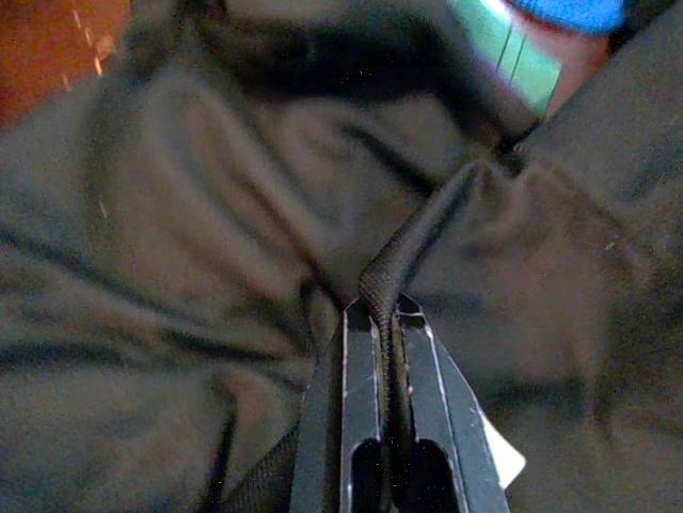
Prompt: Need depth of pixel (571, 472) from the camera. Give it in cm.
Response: Looks like 9.4 centimeters.

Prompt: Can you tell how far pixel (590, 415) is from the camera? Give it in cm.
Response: Close to 10.0 centimeters.

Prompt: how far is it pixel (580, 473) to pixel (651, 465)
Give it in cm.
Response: approx 1.7 centimeters

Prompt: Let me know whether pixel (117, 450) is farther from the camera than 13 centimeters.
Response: No.

